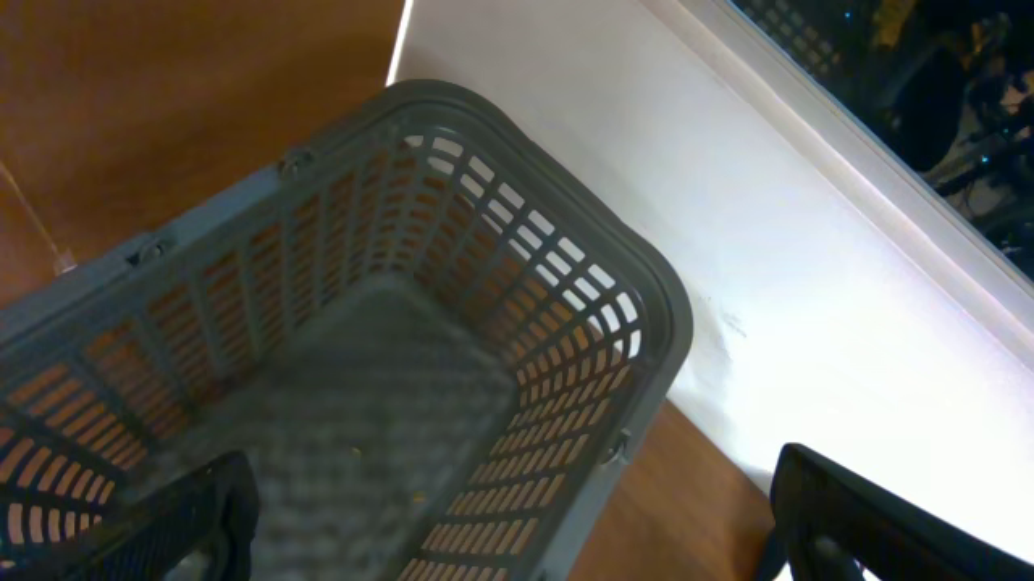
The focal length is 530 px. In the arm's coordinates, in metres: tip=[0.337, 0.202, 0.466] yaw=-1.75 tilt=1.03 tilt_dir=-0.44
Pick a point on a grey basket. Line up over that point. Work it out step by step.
Grey basket: pixel (533, 257)
Spot straight below the gripper: (308, 564)
Error right in the image ≈ 0.133 m
Error up in the image ≈ 0.250 m
Image right, in the arm's axes = (cos(yaw), sin(yaw)) = (cos(-1.75), sin(-1.75)) = (-0.178, -0.984)
Image up, in the arm's axes = (-sin(yaw), cos(yaw)) = (0.984, -0.178)
Move = error right * image right + error up * image up = 0.133 * (-0.178, -0.984) + 0.250 * (0.984, -0.178) = (0.222, -0.175) m
Goal = tip + move = (0.337, 0.202) + (0.222, -0.175) = (0.559, 0.027) m
Distance to move = sqrt(0.222^2 + (-0.175)^2) = 0.283 m
Already lined up (within 0.02 m)? 0.283 >= 0.02, so no
